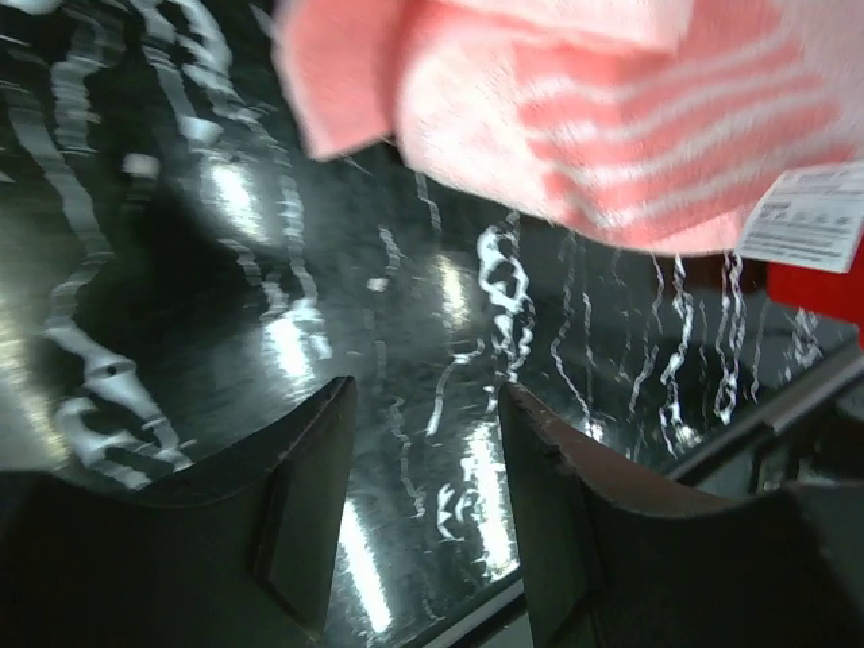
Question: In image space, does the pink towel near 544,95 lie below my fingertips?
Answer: nope

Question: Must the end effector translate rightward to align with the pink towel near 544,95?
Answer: yep

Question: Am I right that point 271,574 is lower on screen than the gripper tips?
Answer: yep

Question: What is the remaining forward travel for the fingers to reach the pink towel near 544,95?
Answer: 12.0 cm

